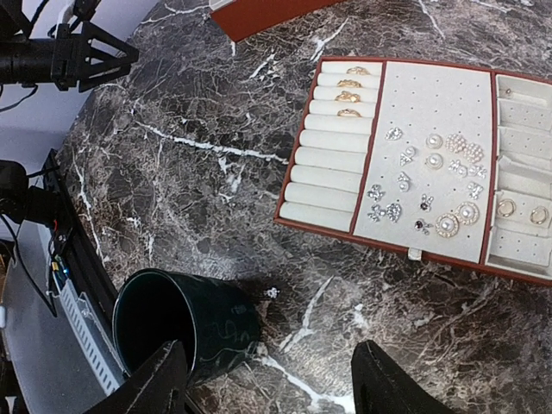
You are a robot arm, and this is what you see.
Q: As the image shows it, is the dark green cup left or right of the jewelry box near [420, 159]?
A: left
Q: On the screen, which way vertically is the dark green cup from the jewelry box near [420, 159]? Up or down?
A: down
